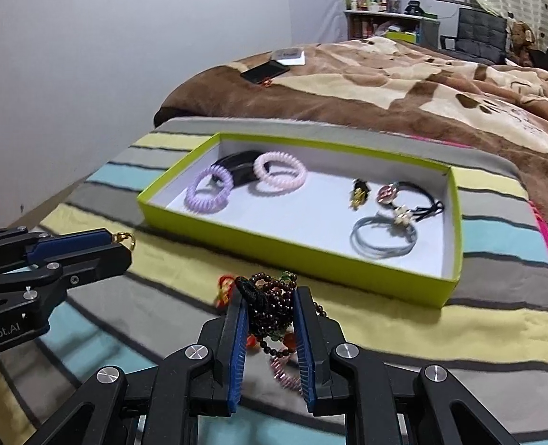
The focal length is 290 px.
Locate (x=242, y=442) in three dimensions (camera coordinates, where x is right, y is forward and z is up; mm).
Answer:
(-17, 127, -122)

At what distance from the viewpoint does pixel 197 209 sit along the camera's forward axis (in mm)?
281

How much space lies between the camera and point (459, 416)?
0.160 feet

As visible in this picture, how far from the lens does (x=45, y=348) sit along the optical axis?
0.17 metres

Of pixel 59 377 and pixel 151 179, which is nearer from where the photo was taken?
pixel 59 377

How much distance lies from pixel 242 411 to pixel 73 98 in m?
1.53

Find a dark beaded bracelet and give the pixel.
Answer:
(270, 298)

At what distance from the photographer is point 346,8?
2003mm

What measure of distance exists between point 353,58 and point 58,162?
146.2 cm

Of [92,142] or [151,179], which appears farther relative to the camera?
[92,142]

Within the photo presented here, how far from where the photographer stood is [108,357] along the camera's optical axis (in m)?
0.17

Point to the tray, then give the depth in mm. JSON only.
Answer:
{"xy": [308, 255], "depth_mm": 197}

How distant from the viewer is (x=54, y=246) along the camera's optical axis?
0.14 metres

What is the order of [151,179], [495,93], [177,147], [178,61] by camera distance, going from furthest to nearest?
[178,61] → [495,93] → [177,147] → [151,179]

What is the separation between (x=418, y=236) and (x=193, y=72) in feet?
5.36

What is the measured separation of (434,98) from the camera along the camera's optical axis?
2.178ft

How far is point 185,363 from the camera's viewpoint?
2.77 inches

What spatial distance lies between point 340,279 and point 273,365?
7.5 centimetres

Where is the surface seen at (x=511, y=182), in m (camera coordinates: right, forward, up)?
(0.298, 0.273, 0.051)
